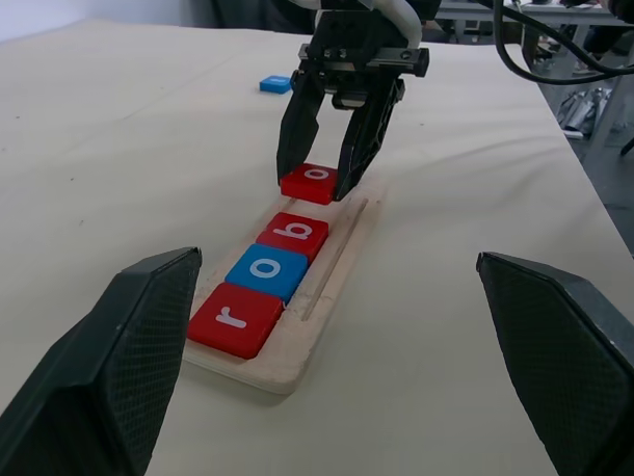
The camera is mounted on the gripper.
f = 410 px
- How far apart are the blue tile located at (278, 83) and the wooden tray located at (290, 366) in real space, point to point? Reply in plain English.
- I get 35.9 centimeters.
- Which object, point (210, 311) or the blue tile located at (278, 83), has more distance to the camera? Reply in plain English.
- The blue tile located at (278, 83) is more distant.
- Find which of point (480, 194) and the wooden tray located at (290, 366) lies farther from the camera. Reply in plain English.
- Point (480, 194) is further.
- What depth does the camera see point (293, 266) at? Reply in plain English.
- The depth is 19.3 centimeters.
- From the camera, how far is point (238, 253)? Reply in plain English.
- Around 21.3 centimeters.
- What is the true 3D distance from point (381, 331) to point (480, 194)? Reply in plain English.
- About 15.2 centimeters apart.
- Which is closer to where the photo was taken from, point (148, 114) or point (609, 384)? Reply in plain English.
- Closer: point (609, 384)
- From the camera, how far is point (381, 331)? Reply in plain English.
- About 18.3 centimeters.
